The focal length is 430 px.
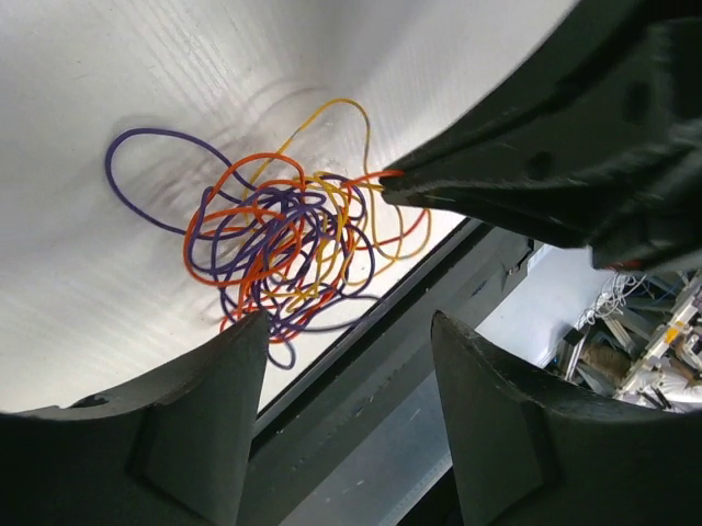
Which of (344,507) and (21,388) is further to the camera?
(344,507)

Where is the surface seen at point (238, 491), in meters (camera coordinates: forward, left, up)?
(0.108, 0.029, -0.056)

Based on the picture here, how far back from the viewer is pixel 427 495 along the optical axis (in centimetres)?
72.5

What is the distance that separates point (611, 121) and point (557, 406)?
62mm

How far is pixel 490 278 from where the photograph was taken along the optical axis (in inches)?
15.73

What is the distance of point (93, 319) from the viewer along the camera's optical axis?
0.554 feet

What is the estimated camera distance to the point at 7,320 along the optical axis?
14.8 cm

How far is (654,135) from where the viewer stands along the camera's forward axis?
79 millimetres

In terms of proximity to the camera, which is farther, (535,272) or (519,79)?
(535,272)

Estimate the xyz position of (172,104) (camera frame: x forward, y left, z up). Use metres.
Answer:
(0.143, 0.061, 0.056)

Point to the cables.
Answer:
(280,252)

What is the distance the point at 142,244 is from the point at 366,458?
0.373 metres

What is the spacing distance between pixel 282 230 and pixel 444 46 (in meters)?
0.121

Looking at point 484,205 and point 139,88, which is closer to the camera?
point 139,88

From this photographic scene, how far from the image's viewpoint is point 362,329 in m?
0.309

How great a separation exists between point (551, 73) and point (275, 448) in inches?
11.70

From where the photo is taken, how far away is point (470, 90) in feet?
0.783

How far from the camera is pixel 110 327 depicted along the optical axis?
17.5 cm
